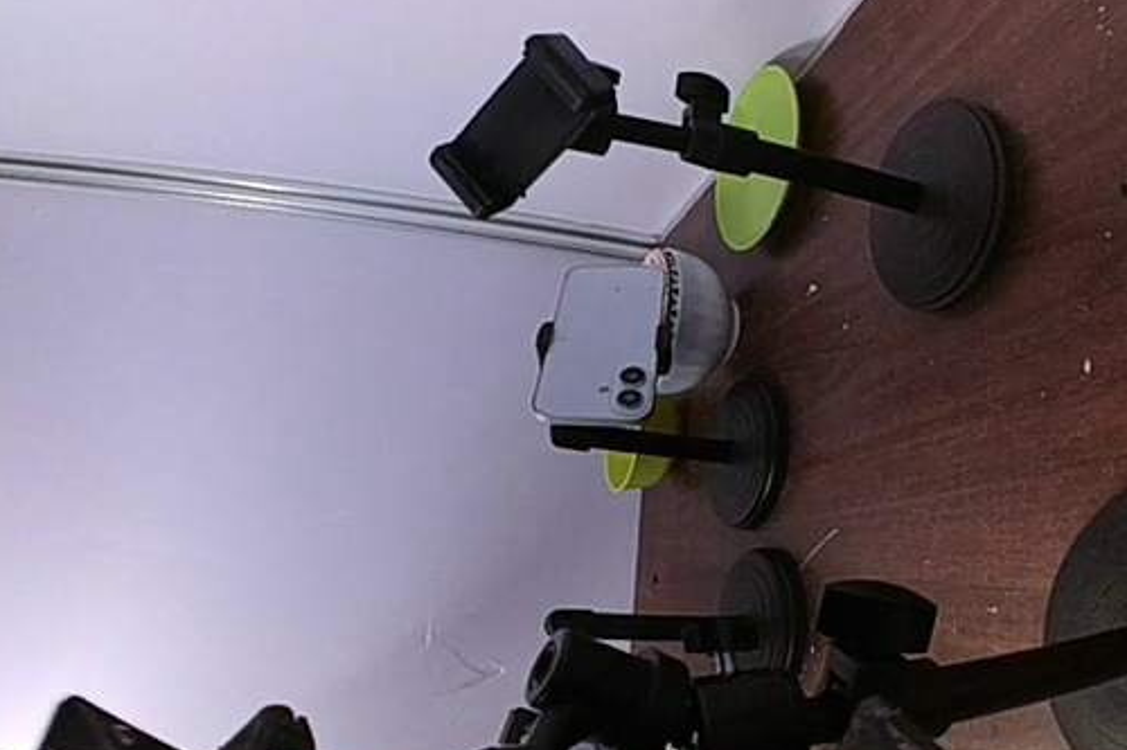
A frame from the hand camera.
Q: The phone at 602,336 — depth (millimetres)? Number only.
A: 483
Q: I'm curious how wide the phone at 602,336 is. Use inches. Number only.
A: 3.0
